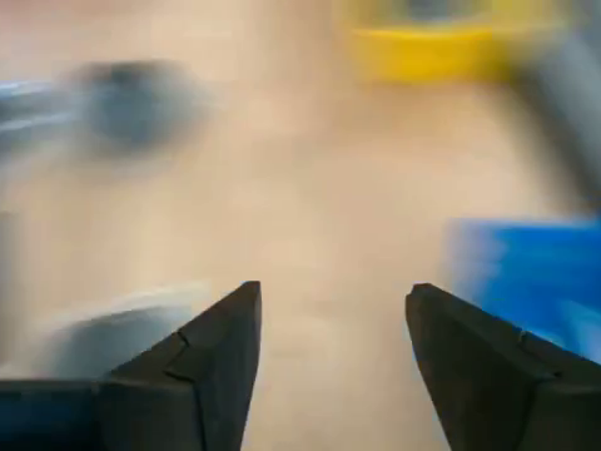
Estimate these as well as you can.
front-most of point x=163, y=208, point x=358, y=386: Point x=358, y=386.
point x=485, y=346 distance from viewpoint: 0.071 metres.
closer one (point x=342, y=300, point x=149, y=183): Point x=342, y=300.
